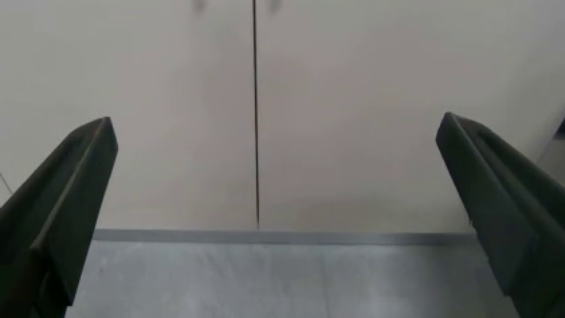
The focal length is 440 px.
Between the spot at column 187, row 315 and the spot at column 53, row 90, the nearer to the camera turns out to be the spot at column 53, row 90.
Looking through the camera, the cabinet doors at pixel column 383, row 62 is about fifty centimetres away.
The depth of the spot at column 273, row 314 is seventy-three centimetres.
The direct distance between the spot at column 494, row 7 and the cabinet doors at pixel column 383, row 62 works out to twelve centimetres.
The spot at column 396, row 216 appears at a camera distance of seventy-one centimetres.
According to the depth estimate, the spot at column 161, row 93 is fifty-two centimetres from the camera.
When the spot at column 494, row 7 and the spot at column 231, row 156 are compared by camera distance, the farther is the spot at column 231, row 156.
